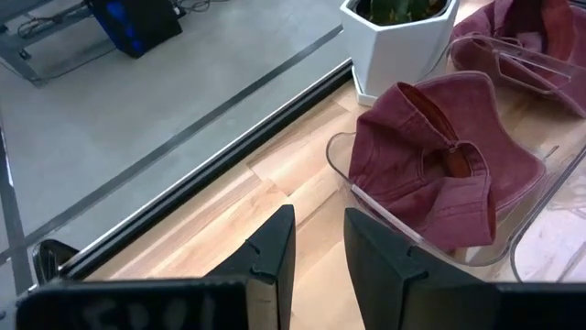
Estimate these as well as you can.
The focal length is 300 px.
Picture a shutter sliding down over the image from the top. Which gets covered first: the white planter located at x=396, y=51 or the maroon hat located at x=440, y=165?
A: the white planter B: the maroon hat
A
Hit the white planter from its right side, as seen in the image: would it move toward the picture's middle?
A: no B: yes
B
